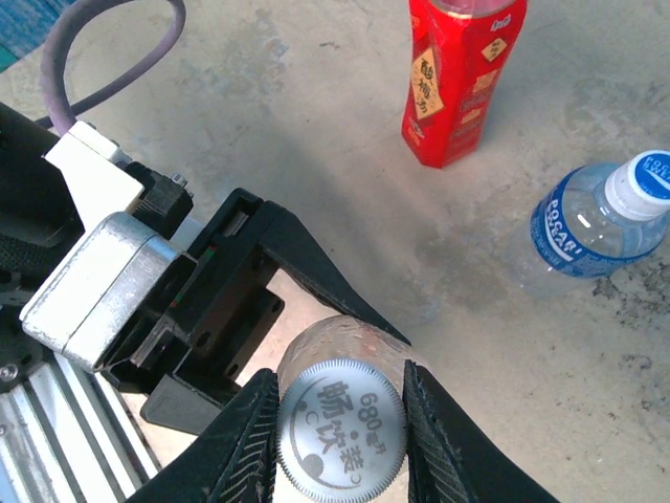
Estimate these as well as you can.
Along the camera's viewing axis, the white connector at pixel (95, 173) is 125 millimeters out.
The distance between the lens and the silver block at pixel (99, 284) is 110 millimeters.
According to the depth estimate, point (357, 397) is 90 millimeters from the camera.
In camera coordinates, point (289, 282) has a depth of 373 millimeters.
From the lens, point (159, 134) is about 436 millimeters away.
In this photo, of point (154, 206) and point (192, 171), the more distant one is point (192, 171).
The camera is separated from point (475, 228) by 363 millimeters.
